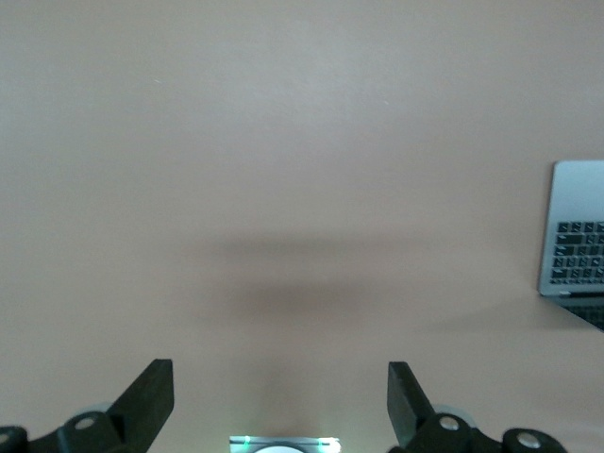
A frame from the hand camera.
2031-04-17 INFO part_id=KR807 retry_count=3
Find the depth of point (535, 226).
around 0.556 meters
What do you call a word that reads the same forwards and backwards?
It is called a palindrome.
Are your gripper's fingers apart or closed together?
They are apart.
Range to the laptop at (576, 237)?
around 0.555 meters
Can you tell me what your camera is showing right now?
I see a plain beige-grey surface with part of a silver laptop at the right edge and two dark gripper fingers at the bottom.
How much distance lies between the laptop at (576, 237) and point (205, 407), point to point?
around 0.665 meters
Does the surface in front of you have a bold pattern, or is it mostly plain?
It is mostly plain and smooth, with only soft shadows and a faint sheen of light.
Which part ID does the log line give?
KR807
